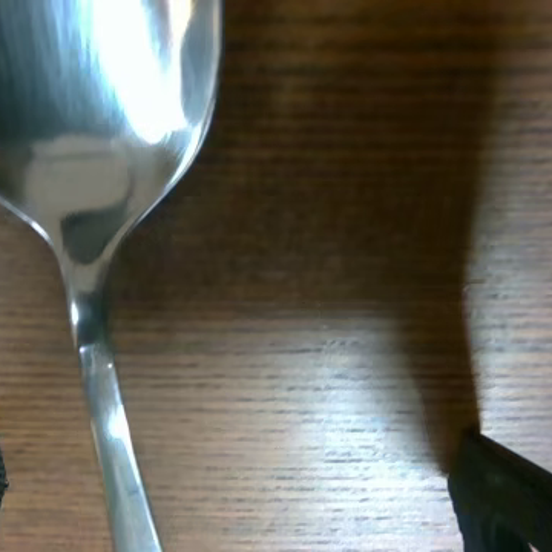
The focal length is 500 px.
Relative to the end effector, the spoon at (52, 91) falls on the left.
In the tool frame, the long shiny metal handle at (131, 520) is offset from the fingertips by 0.019 m to the left, 0.020 m down and 0.002 m forward.
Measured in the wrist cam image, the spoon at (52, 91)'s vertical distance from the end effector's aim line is 0.066 m up.
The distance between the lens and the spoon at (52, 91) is 0.060 m.
